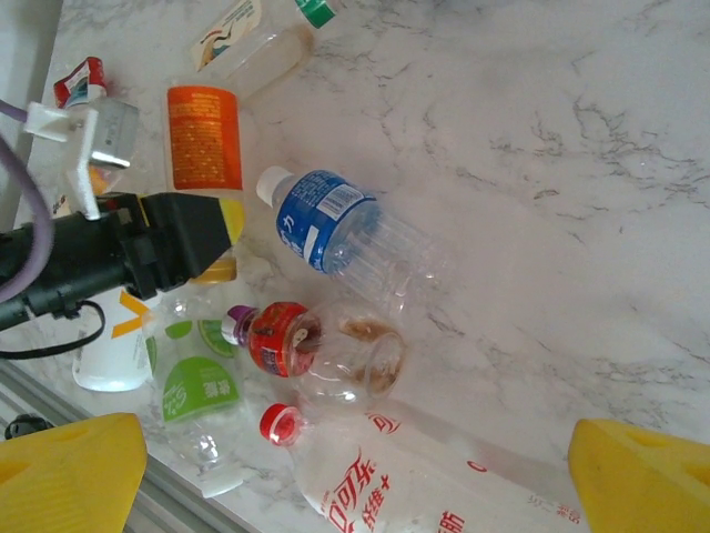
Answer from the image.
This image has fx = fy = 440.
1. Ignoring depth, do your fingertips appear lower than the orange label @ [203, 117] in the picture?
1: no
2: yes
2
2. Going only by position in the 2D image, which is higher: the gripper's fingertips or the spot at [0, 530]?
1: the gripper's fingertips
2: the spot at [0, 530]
1
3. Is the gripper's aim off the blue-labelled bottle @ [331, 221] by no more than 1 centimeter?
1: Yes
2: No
2
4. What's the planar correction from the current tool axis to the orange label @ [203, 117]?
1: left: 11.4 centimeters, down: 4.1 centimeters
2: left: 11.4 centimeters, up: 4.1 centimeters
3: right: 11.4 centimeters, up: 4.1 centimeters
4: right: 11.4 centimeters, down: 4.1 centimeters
2
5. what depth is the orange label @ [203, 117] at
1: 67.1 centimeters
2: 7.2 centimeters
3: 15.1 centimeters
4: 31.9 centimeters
4
